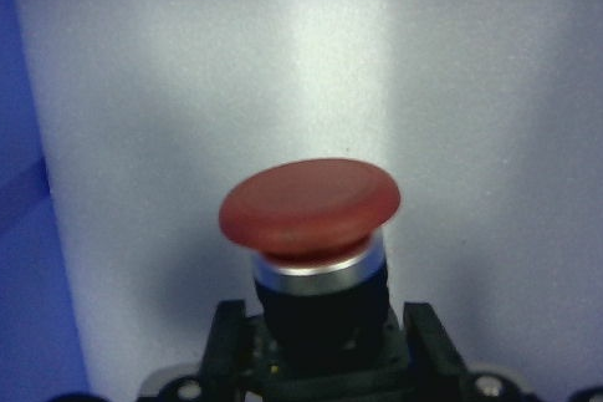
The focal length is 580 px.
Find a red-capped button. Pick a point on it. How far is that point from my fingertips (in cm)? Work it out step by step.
Where the fingertips would meet: pixel (324, 338), depth: about 16.0 cm
Red-capped button: pixel (312, 209), depth: about 13.3 cm
Ahead = object depth - fingertip depth = 13.3 - 16.0 = -2.7 cm
Right of the fingertips: about -0.5 cm
Down from the fingertips: about -4.0 cm
Straight-line distance = sqrt(ahead^2 + right^2 + down^2) = sqrt((-2.7)^2 + (-0.5)^2 + (-4.0)^2) = 4.9 cm
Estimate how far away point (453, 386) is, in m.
0.115
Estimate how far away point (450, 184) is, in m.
0.165
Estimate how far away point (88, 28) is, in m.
0.153
